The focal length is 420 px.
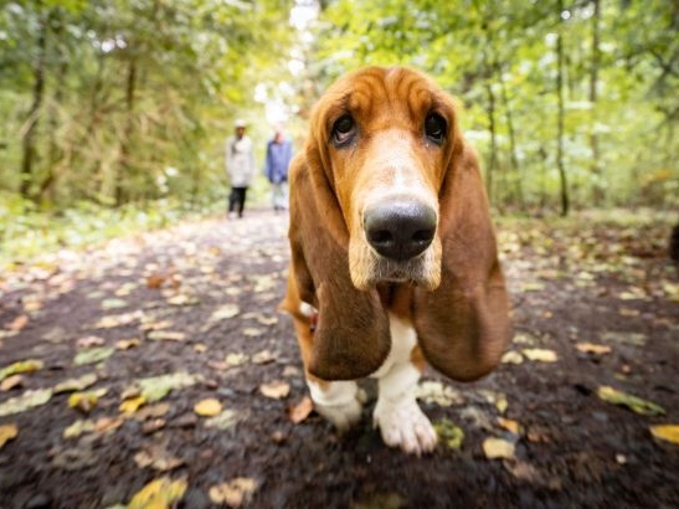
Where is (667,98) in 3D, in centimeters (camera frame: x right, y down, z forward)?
(477, -228, 645)

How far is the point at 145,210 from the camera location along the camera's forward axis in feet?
28.3

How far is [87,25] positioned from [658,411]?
926 centimetres

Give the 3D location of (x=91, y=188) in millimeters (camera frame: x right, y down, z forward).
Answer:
(-4905, -1310, 8029)

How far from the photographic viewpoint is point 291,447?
5.48 ft

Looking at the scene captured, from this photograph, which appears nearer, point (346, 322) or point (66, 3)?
point (346, 322)

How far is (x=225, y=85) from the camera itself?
9.17 m

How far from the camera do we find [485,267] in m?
1.56

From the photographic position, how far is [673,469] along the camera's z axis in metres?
1.58

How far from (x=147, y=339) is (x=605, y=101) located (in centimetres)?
789

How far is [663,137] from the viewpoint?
33.0ft

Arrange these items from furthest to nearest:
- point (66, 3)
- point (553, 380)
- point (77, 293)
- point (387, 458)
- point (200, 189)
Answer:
point (200, 189), point (66, 3), point (77, 293), point (553, 380), point (387, 458)

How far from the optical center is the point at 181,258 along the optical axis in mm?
4924

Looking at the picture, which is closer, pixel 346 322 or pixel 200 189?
pixel 346 322

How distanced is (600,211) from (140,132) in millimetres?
11113

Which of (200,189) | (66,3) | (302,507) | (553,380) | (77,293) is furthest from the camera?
(200,189)

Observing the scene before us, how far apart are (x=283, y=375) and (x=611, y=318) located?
2367 millimetres

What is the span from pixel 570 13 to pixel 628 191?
9.49 meters

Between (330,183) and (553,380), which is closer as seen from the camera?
(330,183)

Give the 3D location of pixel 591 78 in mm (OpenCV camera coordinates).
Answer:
(5461, -3824, 9504)

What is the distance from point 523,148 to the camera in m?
8.78

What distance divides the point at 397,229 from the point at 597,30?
683 centimetres

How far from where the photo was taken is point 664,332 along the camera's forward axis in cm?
281
